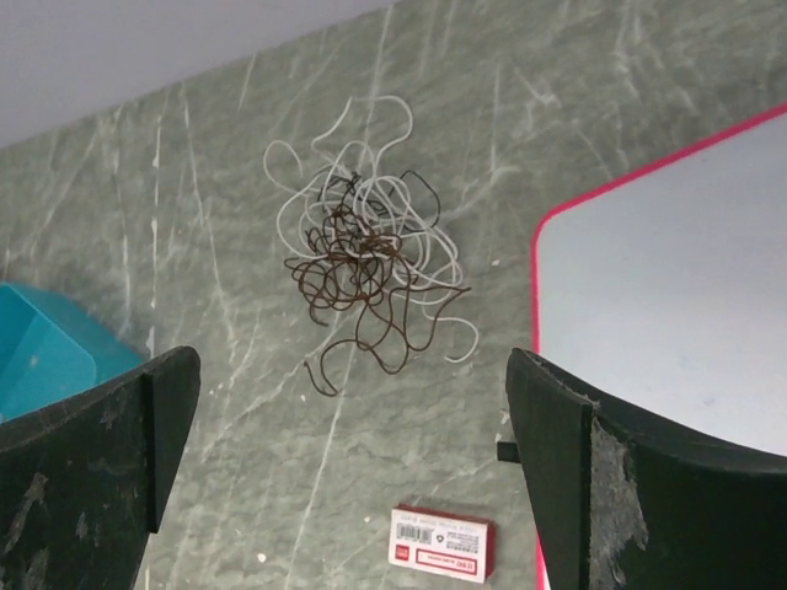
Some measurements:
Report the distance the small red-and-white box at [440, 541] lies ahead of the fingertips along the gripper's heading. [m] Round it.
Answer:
0.02 m
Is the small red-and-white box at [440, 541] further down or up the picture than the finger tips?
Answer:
down
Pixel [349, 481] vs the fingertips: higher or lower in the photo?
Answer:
lower
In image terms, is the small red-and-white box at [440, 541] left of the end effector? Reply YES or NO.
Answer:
NO
